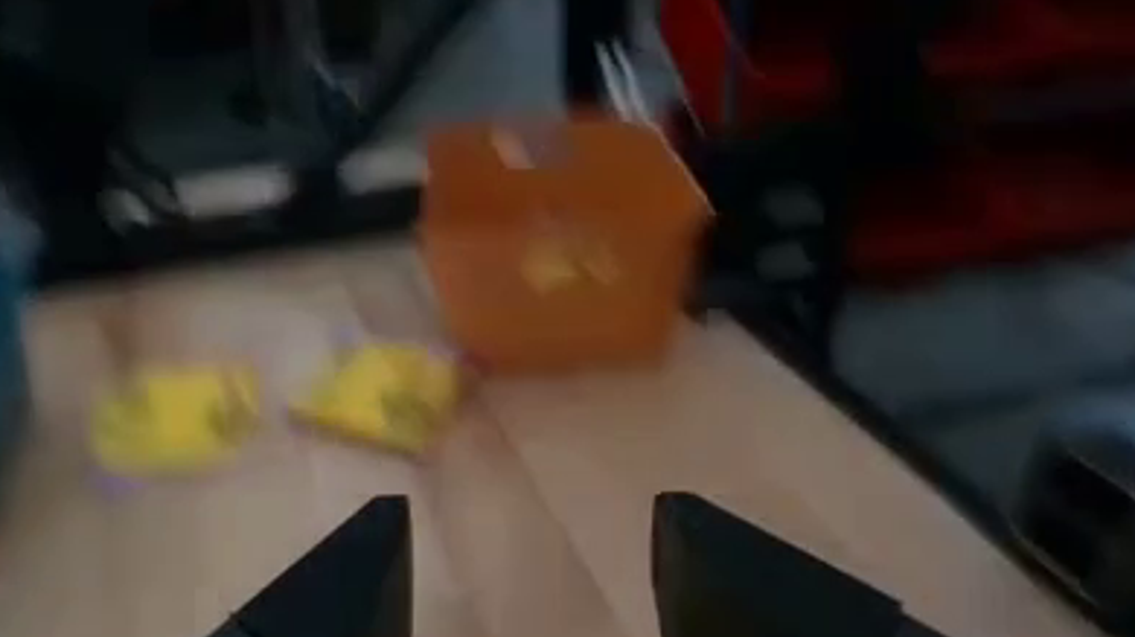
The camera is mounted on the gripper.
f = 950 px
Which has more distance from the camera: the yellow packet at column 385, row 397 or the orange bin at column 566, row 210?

orange bin

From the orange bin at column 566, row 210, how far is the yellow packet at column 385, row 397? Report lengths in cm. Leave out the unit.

23.5

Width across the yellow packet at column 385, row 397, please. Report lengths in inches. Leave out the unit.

2.7

